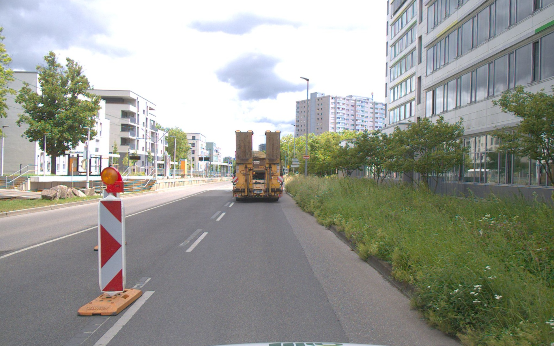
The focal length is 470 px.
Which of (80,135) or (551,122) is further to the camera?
(80,135)

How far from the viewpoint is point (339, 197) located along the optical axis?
14456mm

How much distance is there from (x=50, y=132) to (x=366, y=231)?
48.4 metres

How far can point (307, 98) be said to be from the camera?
116ft

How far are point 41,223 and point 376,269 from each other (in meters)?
11.1

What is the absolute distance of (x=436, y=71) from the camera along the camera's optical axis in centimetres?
3580

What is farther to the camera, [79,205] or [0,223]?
[79,205]

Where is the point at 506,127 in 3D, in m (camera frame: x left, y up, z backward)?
(-5.53, 1.01, -11.46)

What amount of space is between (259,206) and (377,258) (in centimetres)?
1375

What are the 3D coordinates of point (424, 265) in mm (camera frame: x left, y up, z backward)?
(-1722, -1102, -5621)

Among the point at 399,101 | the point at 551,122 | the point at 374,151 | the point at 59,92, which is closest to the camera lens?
the point at 551,122

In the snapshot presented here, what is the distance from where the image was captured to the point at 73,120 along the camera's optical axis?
51.7m

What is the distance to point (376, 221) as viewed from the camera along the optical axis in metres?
10.3

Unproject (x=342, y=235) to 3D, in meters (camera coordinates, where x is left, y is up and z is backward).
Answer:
(-1.45, -1.48, -11.00)

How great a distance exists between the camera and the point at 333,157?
38.0 m

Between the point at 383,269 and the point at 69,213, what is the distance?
46.9ft

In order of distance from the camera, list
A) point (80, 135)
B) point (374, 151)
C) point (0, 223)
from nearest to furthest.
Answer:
point (0, 223), point (374, 151), point (80, 135)

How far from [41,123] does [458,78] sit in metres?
43.3

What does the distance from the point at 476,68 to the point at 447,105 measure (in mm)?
4741

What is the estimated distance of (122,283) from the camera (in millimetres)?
5408

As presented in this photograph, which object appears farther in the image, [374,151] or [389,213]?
[374,151]

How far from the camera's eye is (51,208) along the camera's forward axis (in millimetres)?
18802

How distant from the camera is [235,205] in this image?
21.7 m
